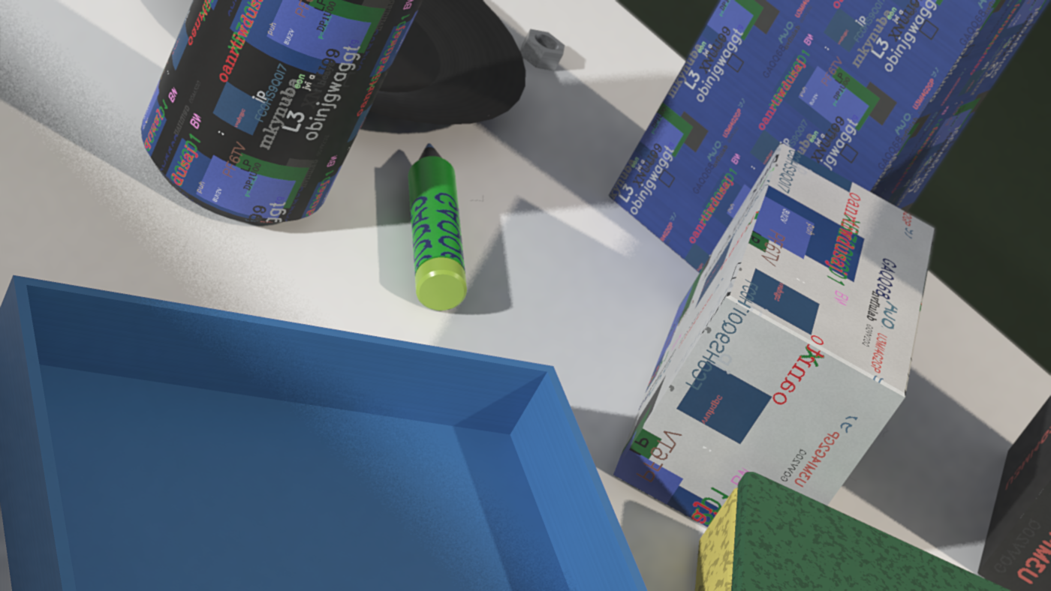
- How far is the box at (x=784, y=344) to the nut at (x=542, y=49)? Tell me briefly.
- It's about 0.268 m.
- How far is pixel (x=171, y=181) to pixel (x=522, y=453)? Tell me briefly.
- It's about 0.145 m.
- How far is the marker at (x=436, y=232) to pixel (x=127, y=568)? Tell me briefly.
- It's about 0.202 m.
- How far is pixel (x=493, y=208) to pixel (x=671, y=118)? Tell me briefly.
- It's about 0.077 m.
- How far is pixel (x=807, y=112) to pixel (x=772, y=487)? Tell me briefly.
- It's about 0.167 m.
